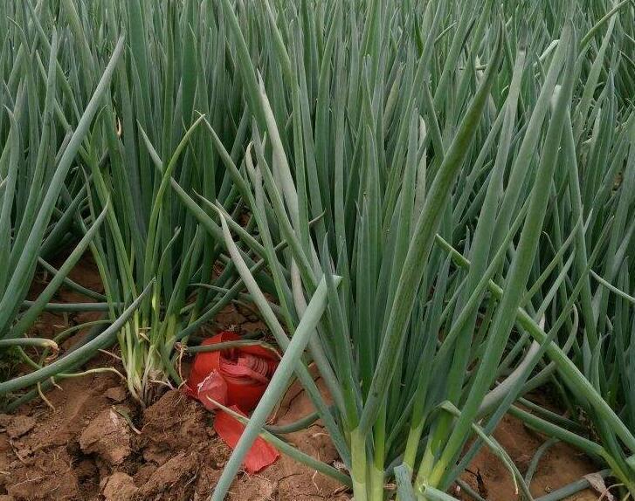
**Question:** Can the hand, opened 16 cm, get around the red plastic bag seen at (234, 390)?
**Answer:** yes

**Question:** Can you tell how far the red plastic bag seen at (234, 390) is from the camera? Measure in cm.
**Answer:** 111.5 cm

